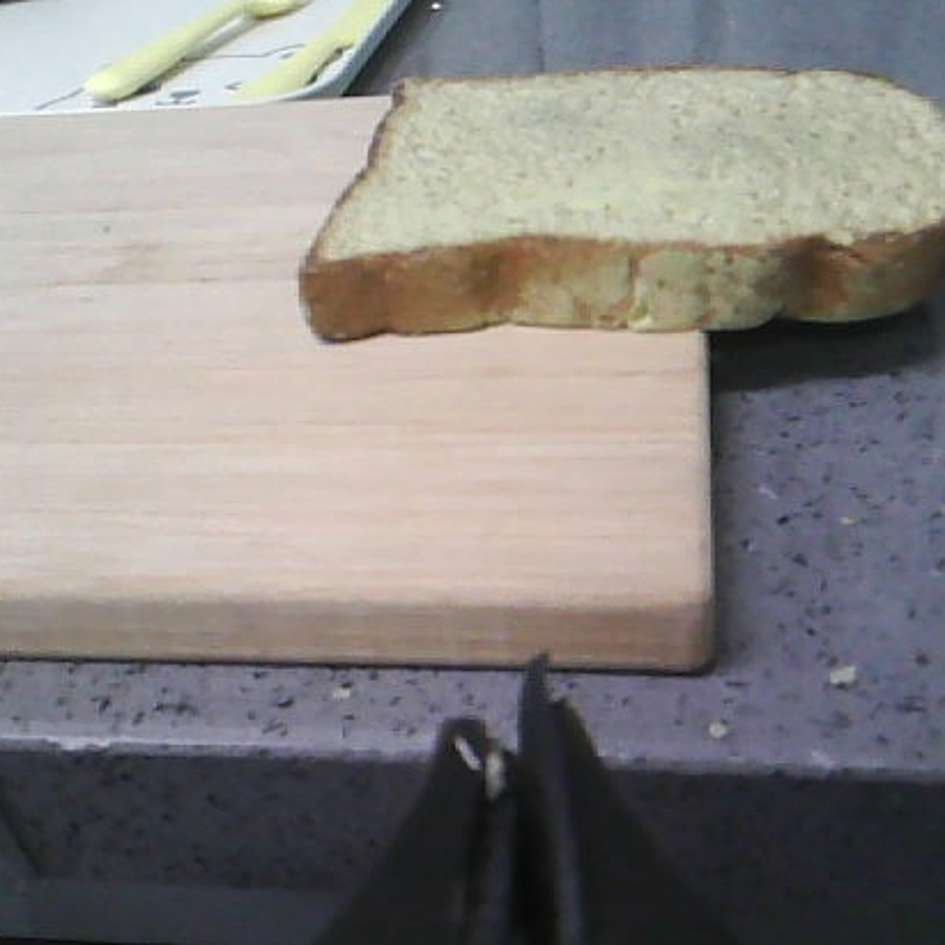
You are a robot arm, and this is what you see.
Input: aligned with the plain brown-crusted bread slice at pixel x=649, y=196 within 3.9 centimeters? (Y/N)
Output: N
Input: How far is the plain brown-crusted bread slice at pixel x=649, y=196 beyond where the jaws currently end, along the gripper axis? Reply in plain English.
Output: Along where the gripper points, the separation between its tips and the plain brown-crusted bread slice at pixel x=649, y=196 is 6.2 inches.
